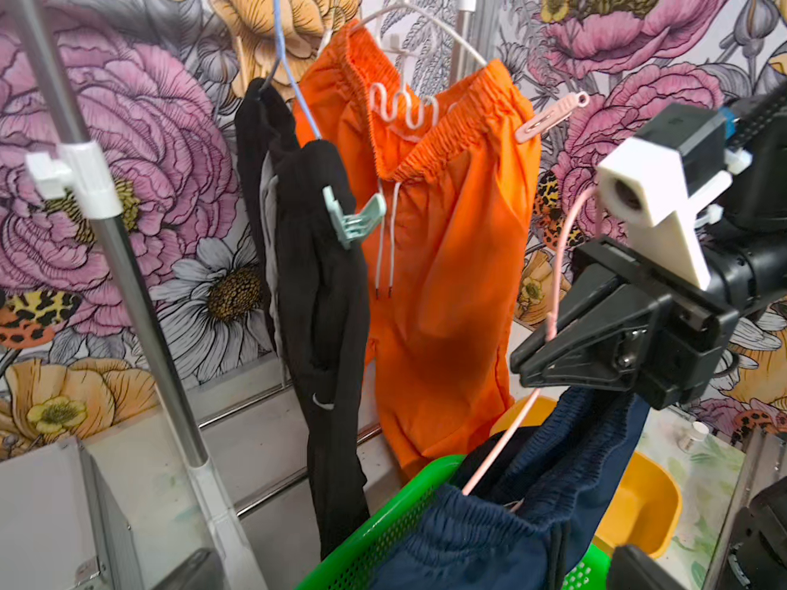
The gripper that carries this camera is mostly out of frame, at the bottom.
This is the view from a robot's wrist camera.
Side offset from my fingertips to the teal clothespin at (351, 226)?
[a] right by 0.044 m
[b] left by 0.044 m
b
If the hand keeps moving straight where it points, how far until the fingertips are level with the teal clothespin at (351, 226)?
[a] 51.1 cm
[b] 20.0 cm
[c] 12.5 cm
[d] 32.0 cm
b
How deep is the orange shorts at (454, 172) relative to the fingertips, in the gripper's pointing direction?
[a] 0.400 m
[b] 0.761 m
a
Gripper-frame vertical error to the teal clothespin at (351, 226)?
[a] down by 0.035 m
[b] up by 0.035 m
b
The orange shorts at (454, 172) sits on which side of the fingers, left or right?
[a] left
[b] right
b
